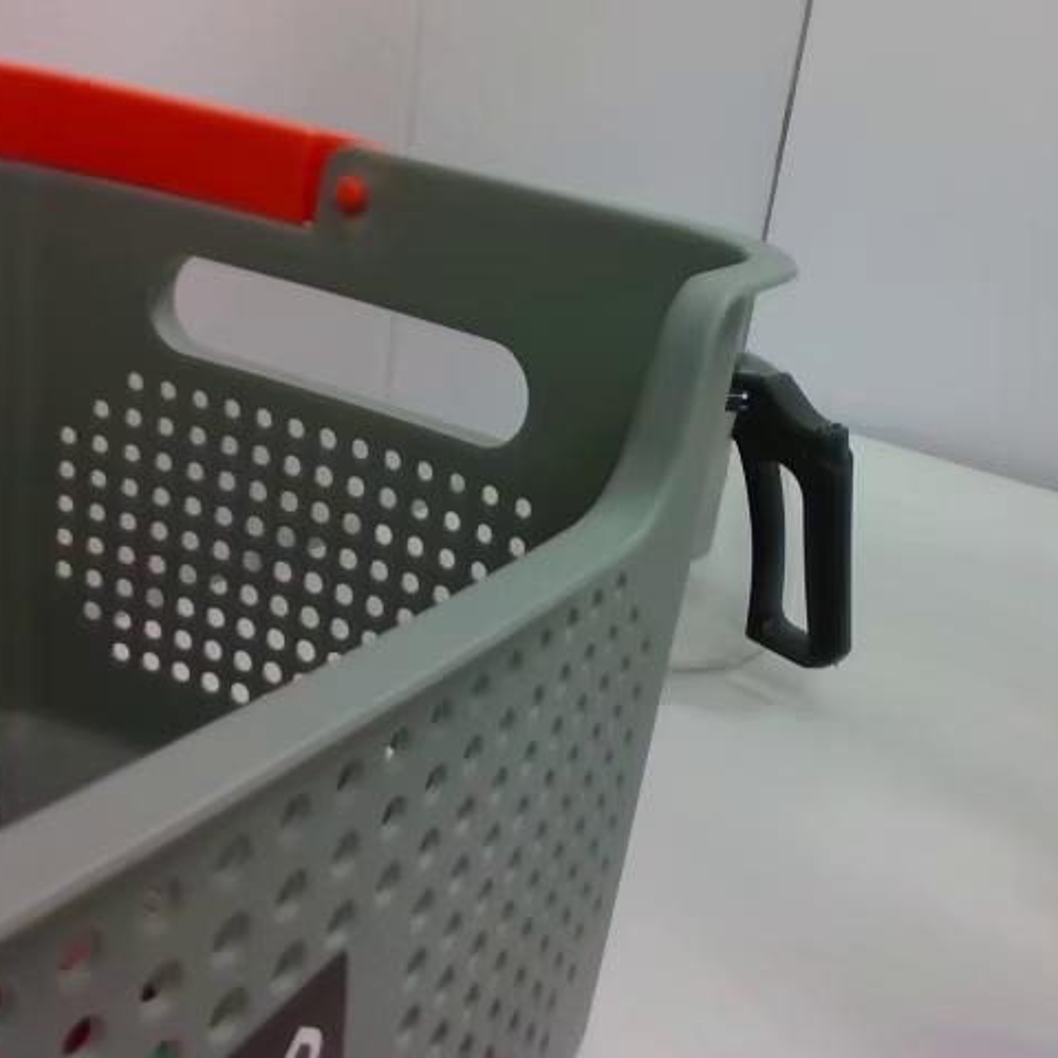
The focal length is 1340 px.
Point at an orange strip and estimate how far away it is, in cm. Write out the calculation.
Location: (148, 135)
Endpoints: (136, 186), (156, 95)
Size in the image = sqrt((156 - 136)**2 + (186 - 95)**2) = 93 px
Real size ~ 2.4 cm
Distance = focal length * real size / size in the image = 1340 * 2.4 / 93 = 34.6 cm
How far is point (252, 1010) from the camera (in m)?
0.16
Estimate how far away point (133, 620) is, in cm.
38.9
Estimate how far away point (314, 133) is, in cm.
33.5
